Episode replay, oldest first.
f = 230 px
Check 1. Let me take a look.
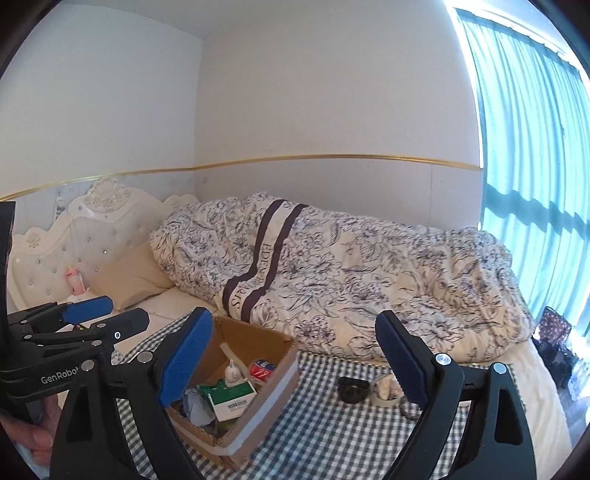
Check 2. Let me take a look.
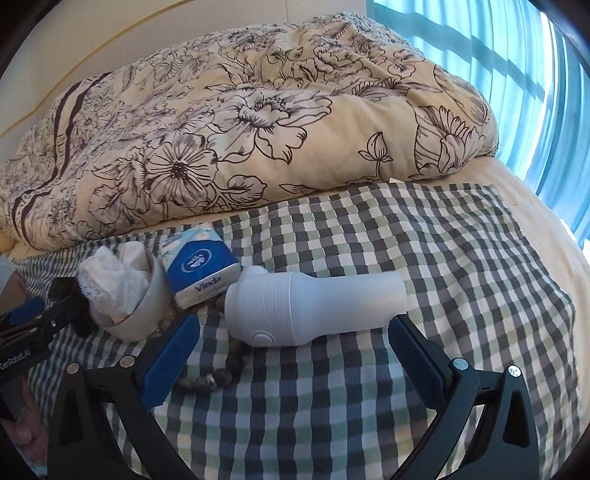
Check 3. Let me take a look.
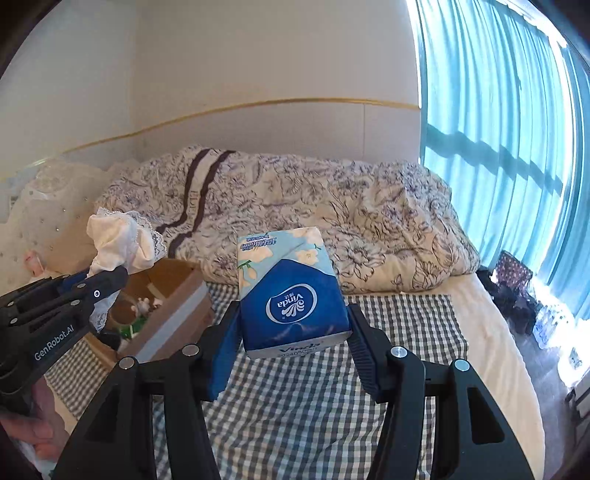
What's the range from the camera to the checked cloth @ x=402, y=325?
44.6 centimetres
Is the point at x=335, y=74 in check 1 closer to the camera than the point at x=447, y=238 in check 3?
Nope
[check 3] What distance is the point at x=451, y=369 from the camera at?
6.0 centimetres
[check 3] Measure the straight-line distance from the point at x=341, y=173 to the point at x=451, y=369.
80.4 centimetres
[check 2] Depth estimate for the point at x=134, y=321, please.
12.7 centimetres
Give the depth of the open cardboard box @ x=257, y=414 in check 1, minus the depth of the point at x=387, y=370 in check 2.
17.8 centimetres
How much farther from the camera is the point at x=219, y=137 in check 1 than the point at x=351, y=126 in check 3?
45.4 centimetres
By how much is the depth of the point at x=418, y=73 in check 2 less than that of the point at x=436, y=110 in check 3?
79.7 centimetres
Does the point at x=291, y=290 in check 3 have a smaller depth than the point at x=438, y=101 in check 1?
Yep
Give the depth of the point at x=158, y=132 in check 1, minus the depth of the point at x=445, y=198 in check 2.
114.5 centimetres
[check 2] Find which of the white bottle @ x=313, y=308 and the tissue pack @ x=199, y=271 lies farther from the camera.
The tissue pack
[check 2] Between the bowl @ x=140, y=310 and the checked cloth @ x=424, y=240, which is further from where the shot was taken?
The checked cloth
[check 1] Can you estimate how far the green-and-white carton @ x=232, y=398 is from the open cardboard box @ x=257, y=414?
8.5 centimetres
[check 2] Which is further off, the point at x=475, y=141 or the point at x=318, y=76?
The point at x=318, y=76
